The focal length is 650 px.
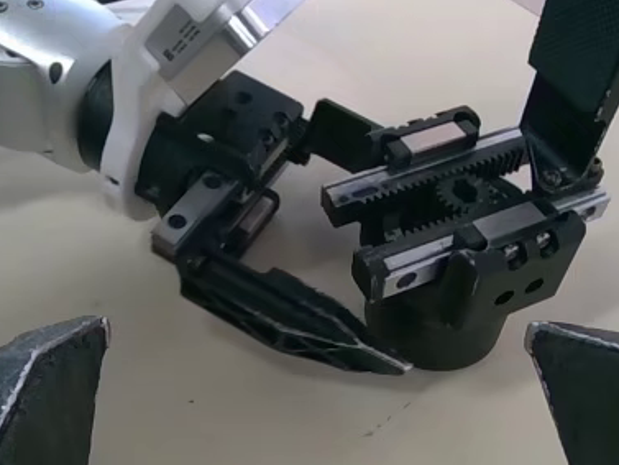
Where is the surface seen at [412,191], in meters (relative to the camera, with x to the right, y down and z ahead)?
(0.031, -0.012, 0.197)

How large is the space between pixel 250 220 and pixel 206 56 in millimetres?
69

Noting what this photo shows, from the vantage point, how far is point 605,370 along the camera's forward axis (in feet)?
0.27

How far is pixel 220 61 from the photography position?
183 mm

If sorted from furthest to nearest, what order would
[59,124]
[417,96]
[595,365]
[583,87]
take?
[417,96]
[59,124]
[583,87]
[595,365]

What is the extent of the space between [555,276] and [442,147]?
5.2 centimetres

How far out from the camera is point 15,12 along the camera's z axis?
0.708 feet

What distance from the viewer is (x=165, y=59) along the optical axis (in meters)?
0.18

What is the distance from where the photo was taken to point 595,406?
0.282 feet

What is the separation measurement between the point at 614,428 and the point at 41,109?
0.661 feet

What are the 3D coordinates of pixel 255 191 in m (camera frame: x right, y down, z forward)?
(-0.019, -0.014, 0.224)

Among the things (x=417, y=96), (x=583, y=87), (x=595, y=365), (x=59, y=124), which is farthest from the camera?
(x=417, y=96)

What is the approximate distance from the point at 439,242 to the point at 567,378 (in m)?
0.09

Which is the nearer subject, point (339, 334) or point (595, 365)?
point (595, 365)

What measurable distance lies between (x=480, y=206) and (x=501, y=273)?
0.03 m

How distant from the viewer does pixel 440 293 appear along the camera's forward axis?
0.598 ft

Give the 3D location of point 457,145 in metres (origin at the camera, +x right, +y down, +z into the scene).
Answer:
(0.047, -0.028, 0.206)

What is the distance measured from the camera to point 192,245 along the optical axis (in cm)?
19.9

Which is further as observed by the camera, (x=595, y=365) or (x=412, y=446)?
(x=412, y=446)

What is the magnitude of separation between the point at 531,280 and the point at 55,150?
171 mm

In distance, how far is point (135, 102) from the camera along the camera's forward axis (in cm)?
19.5

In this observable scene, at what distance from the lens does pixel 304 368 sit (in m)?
0.21

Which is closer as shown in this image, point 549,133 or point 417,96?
point 549,133
